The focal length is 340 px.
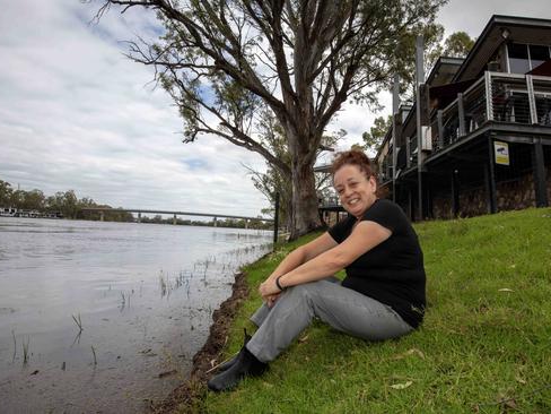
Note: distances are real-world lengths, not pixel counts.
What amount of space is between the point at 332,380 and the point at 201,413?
37.2 inches

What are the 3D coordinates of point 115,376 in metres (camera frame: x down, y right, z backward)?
(1.63, -1.53, -3.40)

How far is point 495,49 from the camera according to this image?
13667mm

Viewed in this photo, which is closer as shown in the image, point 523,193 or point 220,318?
point 220,318

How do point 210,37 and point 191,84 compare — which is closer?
point 210,37

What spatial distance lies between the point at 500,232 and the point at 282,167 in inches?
489

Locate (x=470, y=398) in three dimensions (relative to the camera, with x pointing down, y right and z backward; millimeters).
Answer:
(984, 1003, -1645)

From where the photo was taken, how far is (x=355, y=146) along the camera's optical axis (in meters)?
2.79

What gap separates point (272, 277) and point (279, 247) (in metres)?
11.4

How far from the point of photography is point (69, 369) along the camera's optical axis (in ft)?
11.8

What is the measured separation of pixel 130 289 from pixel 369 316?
653cm

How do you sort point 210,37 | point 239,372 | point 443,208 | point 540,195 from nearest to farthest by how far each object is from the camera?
point 239,372 < point 540,195 < point 210,37 < point 443,208

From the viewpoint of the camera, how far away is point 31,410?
9.37ft

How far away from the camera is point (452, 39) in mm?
22911

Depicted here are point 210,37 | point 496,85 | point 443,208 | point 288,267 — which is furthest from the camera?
point 443,208

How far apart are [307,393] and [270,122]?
87.7 feet

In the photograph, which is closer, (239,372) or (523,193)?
(239,372)

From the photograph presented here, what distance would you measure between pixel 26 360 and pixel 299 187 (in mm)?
12273

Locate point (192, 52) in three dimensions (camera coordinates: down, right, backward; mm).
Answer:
(-6683, -3537, -14927)

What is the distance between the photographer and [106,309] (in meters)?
5.85

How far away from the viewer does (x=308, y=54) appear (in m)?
13.0

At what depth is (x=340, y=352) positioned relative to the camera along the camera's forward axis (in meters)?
2.59

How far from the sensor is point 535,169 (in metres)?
7.55
